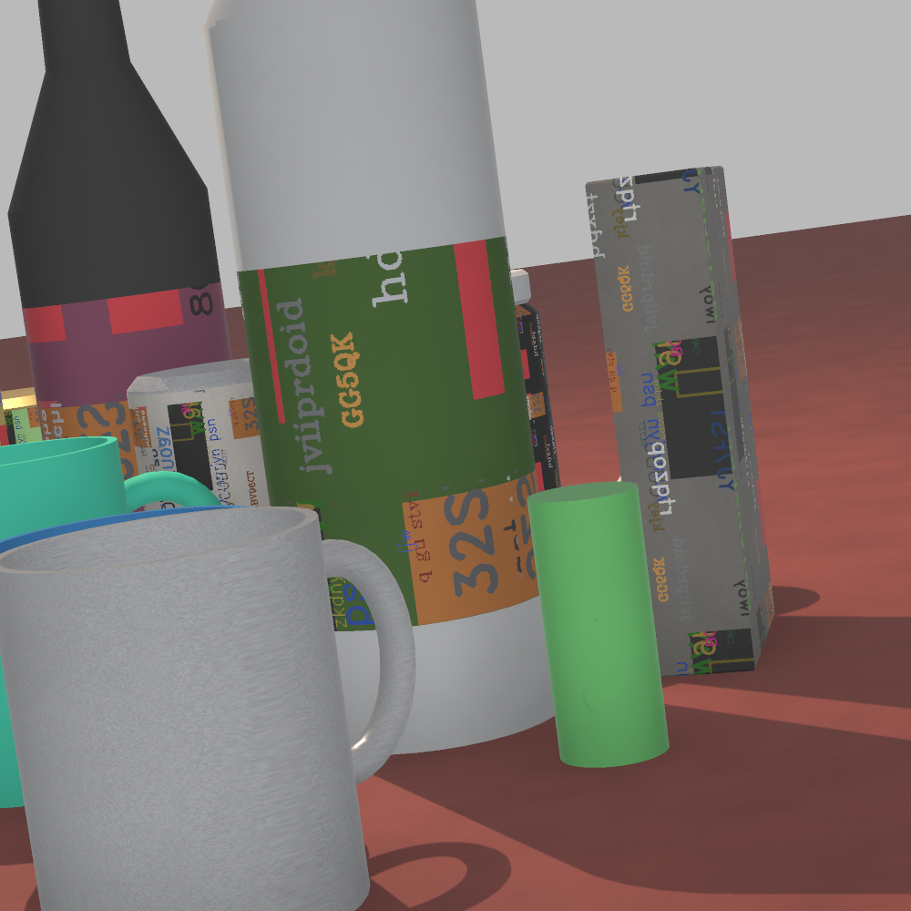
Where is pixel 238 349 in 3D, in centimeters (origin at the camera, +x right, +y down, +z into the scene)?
(-33.5, -16.4, 318.1)

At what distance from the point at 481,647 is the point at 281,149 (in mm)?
165

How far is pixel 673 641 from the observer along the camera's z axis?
0.70m

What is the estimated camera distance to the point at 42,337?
766 millimetres

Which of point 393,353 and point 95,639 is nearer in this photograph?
point 95,639

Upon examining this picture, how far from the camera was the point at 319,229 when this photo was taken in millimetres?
627

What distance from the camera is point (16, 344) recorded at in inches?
181.90

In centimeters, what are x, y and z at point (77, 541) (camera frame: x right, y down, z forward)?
(-9.8, 2.2, 53.7)

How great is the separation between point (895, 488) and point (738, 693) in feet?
1.29

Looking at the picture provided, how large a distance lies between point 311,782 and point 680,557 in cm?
23.4

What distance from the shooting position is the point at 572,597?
1.953 ft

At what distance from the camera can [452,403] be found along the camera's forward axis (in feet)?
2.09

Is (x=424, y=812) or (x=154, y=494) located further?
(x=154, y=494)

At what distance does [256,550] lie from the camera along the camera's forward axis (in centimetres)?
47.9

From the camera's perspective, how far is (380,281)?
62.7 centimetres

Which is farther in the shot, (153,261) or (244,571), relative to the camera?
(153,261)

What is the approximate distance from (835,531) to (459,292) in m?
0.35
